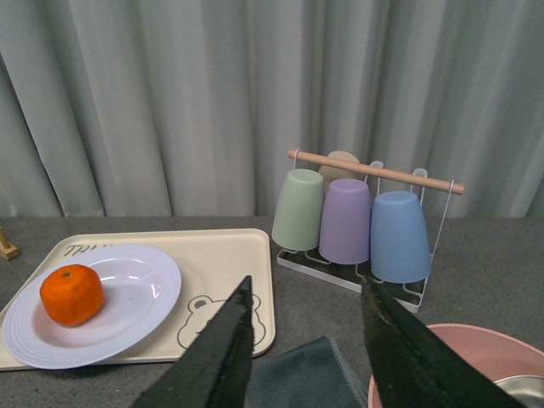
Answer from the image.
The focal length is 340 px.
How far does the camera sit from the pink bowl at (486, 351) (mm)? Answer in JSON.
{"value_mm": 325}
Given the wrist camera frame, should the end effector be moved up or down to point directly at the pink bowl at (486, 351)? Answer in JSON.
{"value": "down"}
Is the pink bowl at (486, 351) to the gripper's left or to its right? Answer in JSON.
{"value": "right"}
